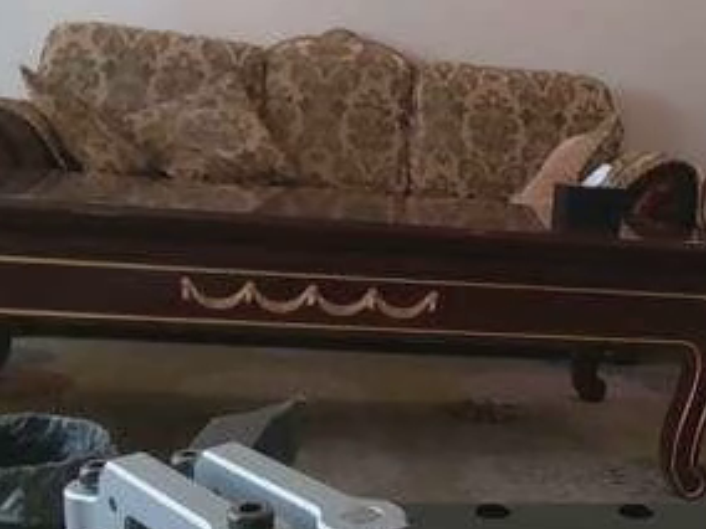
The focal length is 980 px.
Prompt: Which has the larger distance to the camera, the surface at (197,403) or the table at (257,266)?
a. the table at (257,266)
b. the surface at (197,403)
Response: b.

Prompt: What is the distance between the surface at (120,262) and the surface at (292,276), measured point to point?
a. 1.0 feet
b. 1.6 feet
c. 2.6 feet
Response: a.

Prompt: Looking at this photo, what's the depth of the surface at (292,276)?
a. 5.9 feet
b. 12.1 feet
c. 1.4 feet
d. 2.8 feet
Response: a.

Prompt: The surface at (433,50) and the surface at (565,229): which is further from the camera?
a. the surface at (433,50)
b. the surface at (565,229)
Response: a.

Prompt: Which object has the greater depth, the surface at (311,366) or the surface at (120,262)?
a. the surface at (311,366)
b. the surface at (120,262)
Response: a.

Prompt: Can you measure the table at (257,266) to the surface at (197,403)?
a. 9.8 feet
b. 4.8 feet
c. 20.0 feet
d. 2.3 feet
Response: d.

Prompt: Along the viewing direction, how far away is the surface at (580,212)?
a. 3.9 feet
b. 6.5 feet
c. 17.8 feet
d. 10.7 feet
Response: b.

